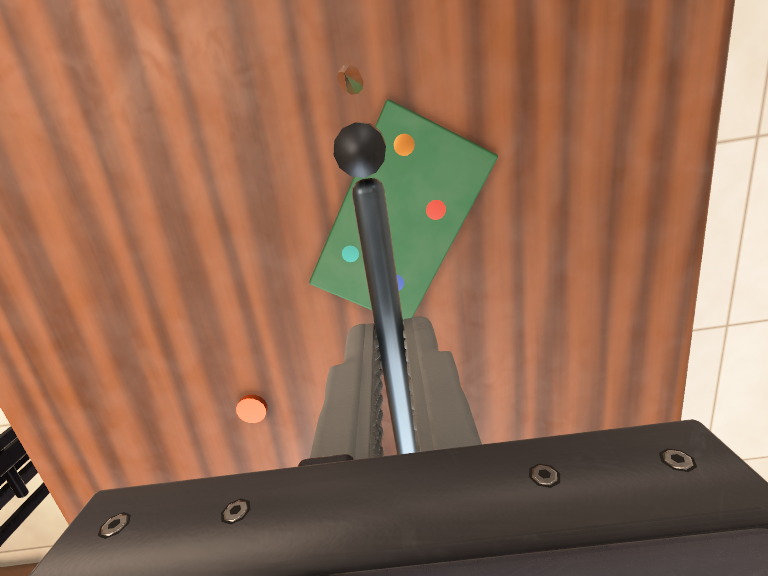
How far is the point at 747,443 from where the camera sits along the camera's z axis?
5.043 ft

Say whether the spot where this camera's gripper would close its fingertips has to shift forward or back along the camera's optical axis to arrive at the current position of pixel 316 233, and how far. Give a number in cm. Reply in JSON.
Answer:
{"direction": "forward", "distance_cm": 26.0}

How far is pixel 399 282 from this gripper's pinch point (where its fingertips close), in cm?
27.4

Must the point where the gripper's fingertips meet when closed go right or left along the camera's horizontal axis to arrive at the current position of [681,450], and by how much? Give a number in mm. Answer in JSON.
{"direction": "right", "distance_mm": 45}

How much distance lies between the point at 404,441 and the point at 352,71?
14.0cm

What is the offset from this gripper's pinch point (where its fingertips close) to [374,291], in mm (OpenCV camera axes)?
(-7, -20, -15)

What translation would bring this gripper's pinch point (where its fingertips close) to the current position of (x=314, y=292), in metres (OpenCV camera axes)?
(-0.079, -0.017, 0.283)

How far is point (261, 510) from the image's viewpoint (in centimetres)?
6.6

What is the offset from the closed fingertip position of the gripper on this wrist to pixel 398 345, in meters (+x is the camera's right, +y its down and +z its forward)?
(0.002, 0.000, -0.007)

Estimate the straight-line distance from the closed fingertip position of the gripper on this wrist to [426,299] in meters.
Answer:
0.291

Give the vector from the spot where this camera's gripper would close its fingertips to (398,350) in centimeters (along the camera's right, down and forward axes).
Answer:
(0.2, 0.2, -0.6)

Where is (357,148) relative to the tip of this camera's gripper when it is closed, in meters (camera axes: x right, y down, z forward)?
(-0.011, -0.062, -0.044)

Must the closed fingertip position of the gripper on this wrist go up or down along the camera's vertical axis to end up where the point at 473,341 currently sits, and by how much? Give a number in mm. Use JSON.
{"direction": "down", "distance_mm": 40}

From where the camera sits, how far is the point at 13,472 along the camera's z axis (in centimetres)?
111.8

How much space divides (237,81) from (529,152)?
11.12 inches

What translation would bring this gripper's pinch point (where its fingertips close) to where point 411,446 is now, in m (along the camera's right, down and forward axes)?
(0.009, 0.046, 0.012)

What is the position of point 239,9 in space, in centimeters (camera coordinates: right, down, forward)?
(-12.5, -24.1, 35.2)

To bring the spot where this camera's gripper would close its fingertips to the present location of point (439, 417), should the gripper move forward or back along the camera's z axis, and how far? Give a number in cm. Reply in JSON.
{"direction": "back", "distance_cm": 6.3}

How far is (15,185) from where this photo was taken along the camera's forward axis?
15.80 inches
